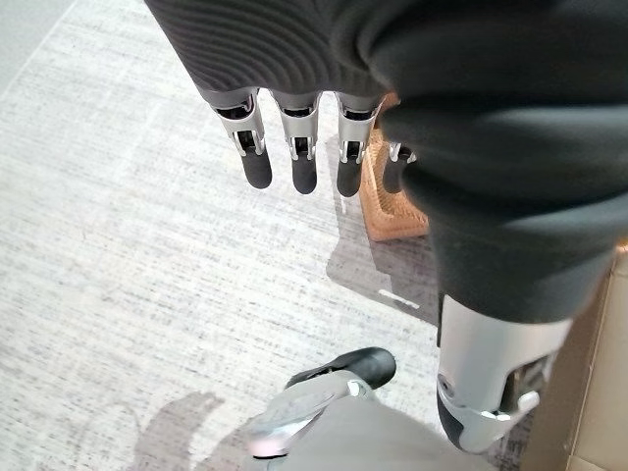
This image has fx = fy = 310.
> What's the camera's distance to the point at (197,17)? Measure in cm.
6.2
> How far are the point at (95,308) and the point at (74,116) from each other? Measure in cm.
43.4
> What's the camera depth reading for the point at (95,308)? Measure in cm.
55.5
